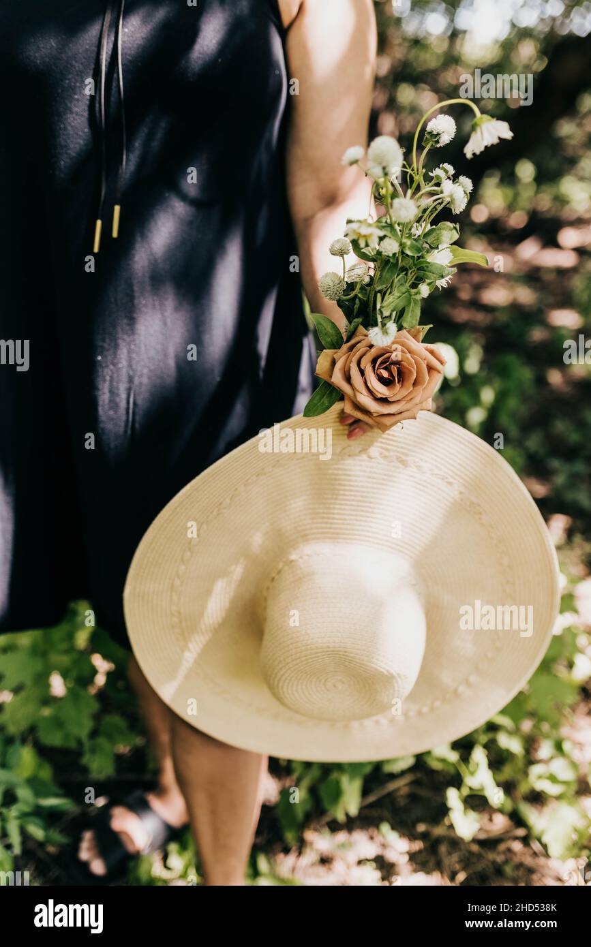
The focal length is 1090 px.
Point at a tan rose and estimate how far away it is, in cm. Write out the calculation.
Location: (384, 377)
Edges: (316, 373), (438, 379)
Size in the image = √((438 − 316)² + (379 − 373)²) = 122 px
True size ≈ 10.8 cm
Distance = focal length × true size / size in the image = 1090 × 10.8 / 122 = 96.5 cm
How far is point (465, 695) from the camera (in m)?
1.168
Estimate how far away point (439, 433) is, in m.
1.040
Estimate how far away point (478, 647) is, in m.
1.134
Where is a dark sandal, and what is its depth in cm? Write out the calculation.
Location: (114, 838)
Edges: (84, 872), (155, 811)
Size in the image = √((155 − 84)² + (872 − 811)²) = 94 px
True size ≈ 12.9 cm
Distance = focal length × true size / size in the image = 1090 × 12.9 / 94 = 149.6 cm
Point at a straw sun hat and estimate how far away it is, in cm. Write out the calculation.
Location: (344, 591)
Edges: (128, 625), (552, 561)
Size in the image = √((552 − 128)² + (625 − 561)²) = 429 px
True size ≈ 42.8 cm
Distance = focal length × true size / size in the image = 1090 × 42.8 / 429 = 108.7 cm
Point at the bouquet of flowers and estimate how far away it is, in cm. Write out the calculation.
Location: (395, 274)
Edges: (355, 417), (446, 101)
Size in the image = √((446 − 355)² + (417 − 101)²) = 329 px
True size ≈ 29.0 cm
Distance = focal length × true size / size in the image = 1090 × 29.0 / 329 = 96.1 cm
